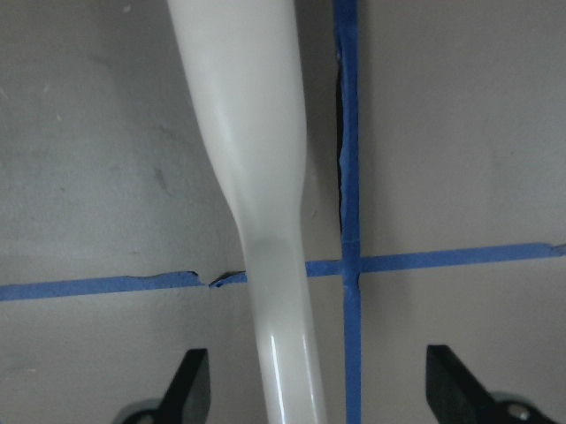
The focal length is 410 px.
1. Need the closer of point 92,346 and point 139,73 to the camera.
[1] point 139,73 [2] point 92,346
[1] point 139,73
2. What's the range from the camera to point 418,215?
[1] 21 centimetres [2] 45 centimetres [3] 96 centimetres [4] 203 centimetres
[1] 21 centimetres
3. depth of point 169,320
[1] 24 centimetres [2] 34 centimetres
[1] 24 centimetres
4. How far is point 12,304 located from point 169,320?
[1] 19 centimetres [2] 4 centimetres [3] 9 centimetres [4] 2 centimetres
[3] 9 centimetres
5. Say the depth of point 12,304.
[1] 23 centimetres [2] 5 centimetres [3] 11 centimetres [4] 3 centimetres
[1] 23 centimetres
